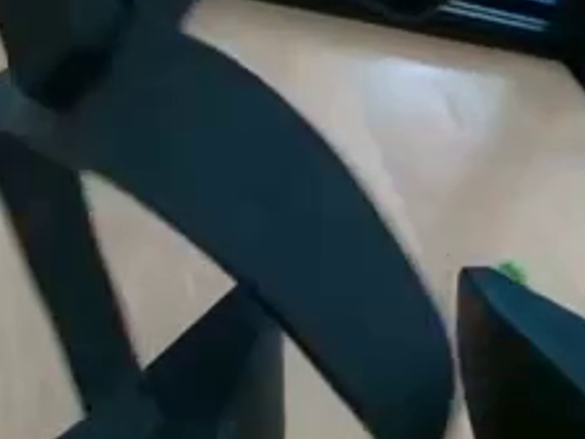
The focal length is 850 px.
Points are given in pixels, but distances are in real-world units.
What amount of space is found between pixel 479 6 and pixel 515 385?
0.526 m

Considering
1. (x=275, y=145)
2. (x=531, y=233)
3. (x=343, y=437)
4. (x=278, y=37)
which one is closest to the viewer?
(x=275, y=145)

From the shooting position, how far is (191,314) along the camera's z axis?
30.8 cm

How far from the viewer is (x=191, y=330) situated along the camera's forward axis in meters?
0.087

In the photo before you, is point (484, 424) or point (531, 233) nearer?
point (484, 424)

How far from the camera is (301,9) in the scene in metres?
0.528

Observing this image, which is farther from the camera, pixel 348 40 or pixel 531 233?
pixel 348 40

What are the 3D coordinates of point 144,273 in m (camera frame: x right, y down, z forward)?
(-0.055, 0.019, 0.316)

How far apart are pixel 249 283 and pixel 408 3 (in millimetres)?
126

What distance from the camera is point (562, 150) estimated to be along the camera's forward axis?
0.494 meters

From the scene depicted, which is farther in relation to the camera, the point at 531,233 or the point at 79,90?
the point at 531,233

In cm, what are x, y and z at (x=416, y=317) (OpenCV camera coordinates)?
(1.3, 1.0, 8.9)

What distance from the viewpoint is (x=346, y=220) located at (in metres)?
0.086

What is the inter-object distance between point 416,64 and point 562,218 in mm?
141

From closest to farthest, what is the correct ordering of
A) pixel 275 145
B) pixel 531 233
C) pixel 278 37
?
pixel 275 145
pixel 531 233
pixel 278 37

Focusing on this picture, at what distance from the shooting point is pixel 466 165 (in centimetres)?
44.5

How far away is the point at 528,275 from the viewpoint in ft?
1.276

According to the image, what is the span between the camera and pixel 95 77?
86 mm

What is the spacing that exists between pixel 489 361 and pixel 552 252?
1.088ft

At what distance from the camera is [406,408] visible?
8.8cm

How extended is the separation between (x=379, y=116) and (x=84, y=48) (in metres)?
0.382

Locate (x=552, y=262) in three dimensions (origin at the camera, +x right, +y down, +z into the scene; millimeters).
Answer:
(123, 20, 403)

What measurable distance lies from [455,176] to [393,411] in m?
0.358
